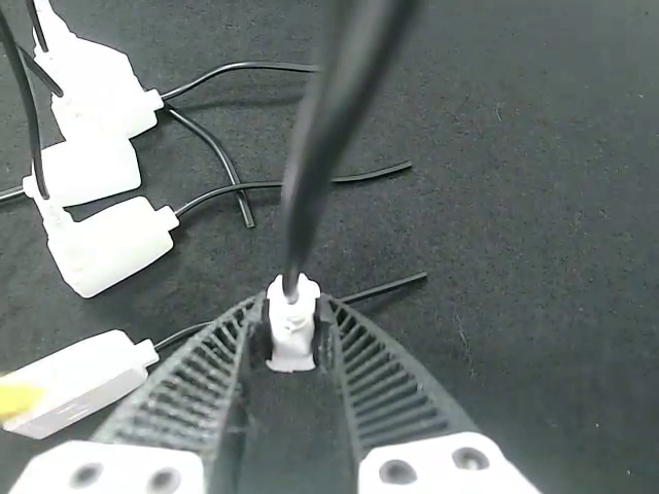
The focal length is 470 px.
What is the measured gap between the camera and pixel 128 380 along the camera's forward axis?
0.189 meters

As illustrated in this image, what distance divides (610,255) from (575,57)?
0.469 feet

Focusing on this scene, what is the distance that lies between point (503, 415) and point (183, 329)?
14.3 centimetres

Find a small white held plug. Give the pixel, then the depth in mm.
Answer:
(290, 333), 120 mm

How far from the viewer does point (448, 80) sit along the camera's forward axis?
28.9cm

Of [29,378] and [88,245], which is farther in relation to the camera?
[88,245]

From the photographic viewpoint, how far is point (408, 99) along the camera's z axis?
0.926 ft

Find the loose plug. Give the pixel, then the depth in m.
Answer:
[72,384], 0.174 m

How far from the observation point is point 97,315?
219 mm

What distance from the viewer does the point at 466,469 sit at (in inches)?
2.97

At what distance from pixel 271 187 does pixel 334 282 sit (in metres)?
0.065

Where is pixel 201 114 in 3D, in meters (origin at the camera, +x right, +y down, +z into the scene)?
(-0.073, -0.074, 0.278)

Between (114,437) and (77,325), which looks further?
(77,325)

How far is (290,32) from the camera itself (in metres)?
0.313

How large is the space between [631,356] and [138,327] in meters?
0.221

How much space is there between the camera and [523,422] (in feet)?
0.638

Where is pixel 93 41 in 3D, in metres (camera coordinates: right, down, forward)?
(-0.152, -0.130, 0.309)

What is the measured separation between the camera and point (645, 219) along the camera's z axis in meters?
0.240

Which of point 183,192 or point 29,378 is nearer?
point 29,378
